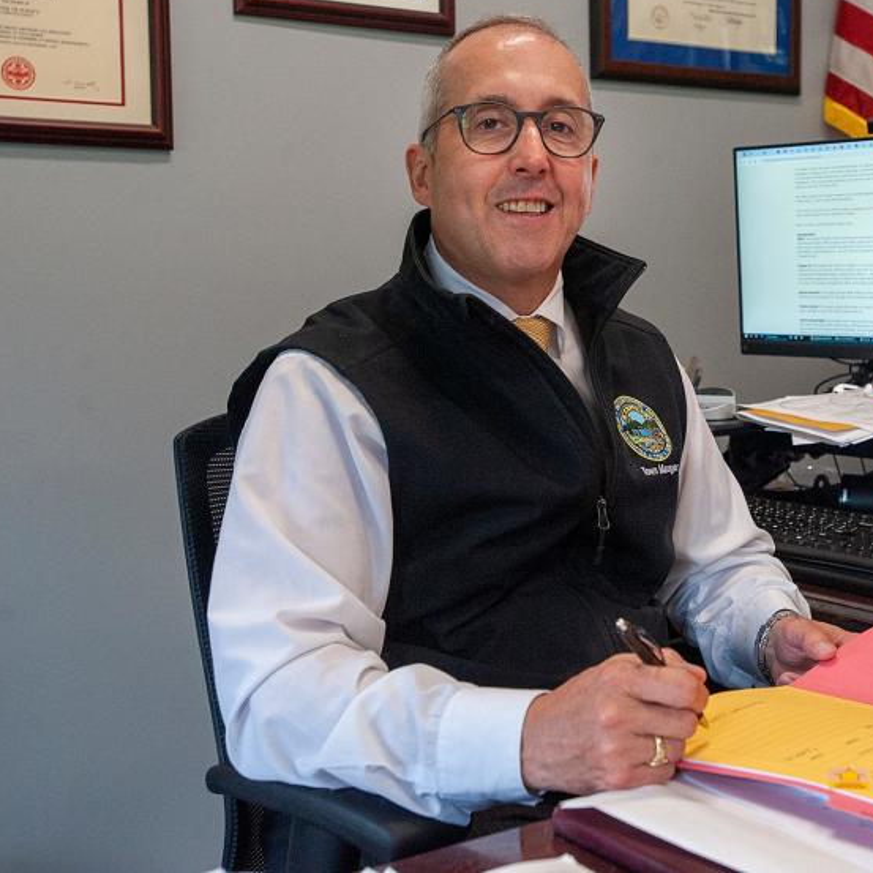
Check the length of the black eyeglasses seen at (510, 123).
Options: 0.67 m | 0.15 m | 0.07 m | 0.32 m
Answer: 0.15 m
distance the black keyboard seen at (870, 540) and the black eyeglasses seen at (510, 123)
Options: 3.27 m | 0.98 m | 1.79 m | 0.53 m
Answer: 0.53 m
